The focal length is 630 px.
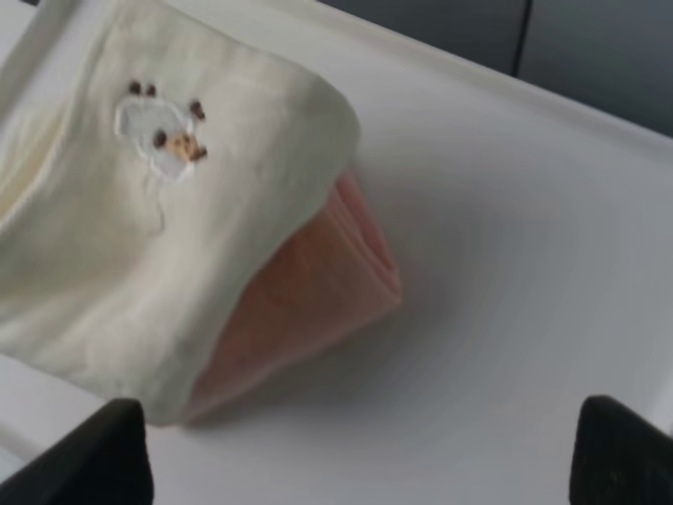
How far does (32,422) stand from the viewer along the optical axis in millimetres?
307

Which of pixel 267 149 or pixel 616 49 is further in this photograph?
pixel 616 49

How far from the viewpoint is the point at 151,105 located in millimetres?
223

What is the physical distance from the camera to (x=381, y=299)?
0.942 ft

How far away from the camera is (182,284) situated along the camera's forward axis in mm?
210

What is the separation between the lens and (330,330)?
282 millimetres

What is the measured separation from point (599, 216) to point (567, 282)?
1.27 inches

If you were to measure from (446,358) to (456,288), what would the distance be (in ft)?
0.102

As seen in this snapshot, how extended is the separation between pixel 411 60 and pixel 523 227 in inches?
3.83

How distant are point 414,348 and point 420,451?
0.043m

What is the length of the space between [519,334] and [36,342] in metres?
0.191

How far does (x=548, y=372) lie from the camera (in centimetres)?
26.9

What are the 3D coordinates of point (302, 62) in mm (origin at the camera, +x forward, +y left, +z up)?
(319, 16, 97)

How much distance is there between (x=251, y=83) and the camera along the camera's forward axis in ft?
0.695

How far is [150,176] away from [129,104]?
27mm

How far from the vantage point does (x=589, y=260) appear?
274 millimetres

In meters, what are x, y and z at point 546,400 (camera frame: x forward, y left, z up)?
(0.267, -0.088, -0.060)

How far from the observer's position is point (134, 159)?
224 millimetres

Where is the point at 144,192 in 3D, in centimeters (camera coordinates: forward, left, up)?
(22.2, 6.6, 2.3)

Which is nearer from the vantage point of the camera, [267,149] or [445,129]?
[267,149]
